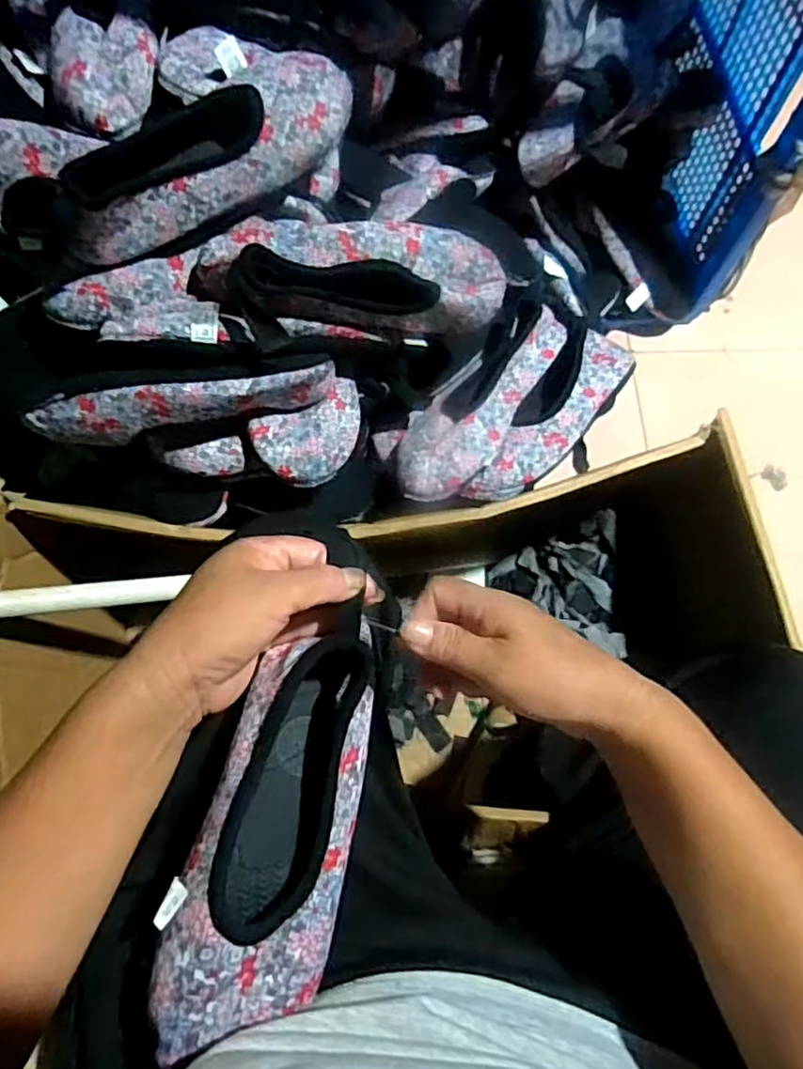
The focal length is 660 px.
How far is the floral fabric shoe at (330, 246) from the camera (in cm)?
56.9
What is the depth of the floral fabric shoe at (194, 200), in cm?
53.4
